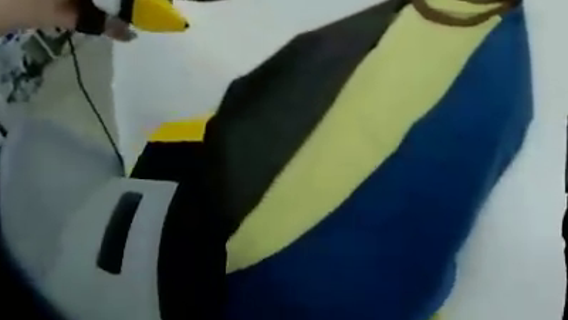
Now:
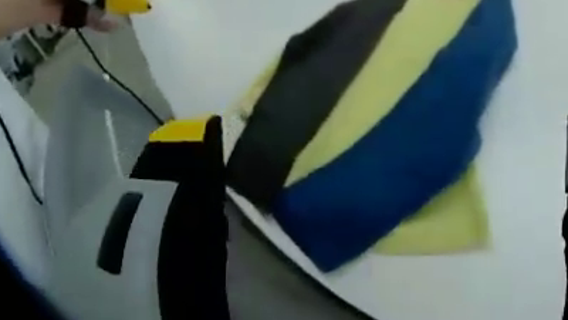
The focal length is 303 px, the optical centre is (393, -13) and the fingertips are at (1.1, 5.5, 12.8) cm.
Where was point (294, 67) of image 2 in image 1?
[234, 119]
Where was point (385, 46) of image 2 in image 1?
[354, 96]
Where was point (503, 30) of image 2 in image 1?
[516, 69]
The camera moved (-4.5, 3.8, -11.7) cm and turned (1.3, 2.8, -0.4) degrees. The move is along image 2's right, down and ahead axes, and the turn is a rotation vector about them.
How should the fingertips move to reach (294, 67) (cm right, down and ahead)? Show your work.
Match in image 1: (234, 119)
Lens distortion: too large to triangulate
Depth ~ 35.2 cm
Right of the camera ~ -12.3 cm
Down from the camera ~ 10.0 cm
From the fingertips = (right, down, depth) - fingertips = (-12.3, 10.0, 35.2) - (1.1, 5.5, 12.8) = (-13.4, 4.5, 22.4) cm
If I closed now, would that point be between the fingertips? no
